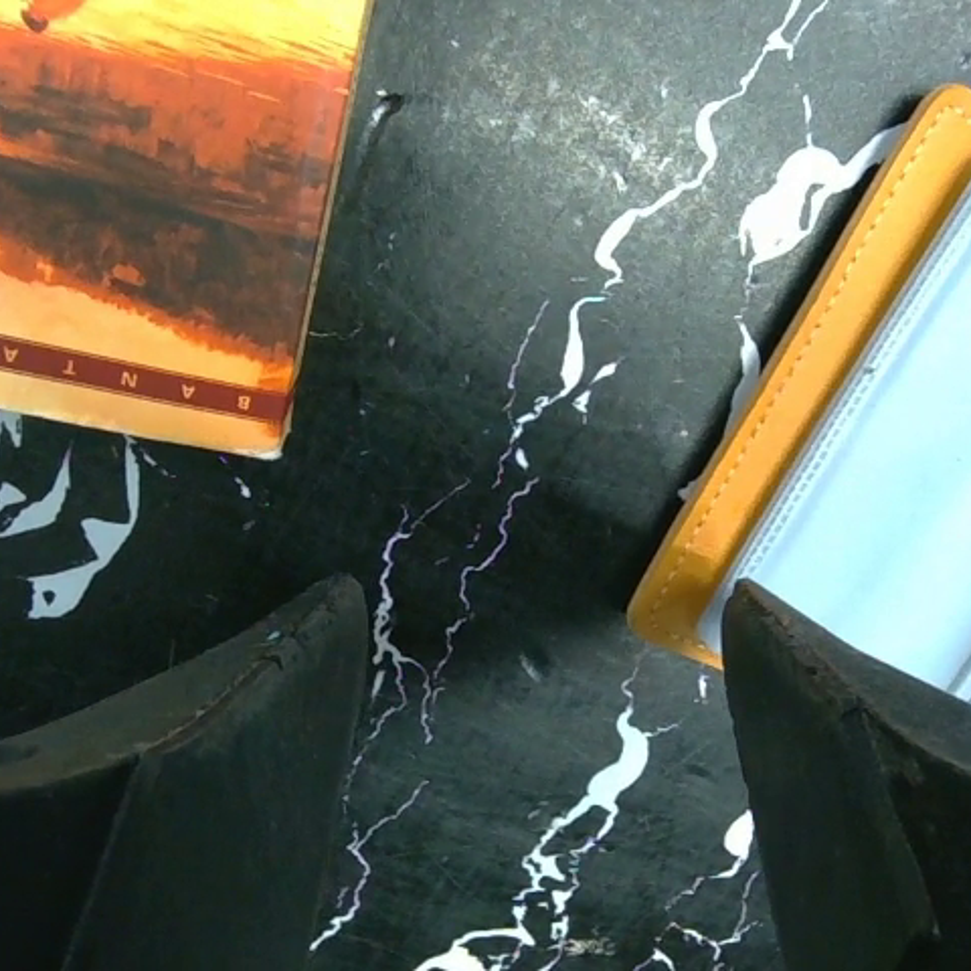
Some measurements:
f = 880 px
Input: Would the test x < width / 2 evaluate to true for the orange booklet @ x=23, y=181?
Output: Yes
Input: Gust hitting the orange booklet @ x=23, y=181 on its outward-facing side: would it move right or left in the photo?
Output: Right
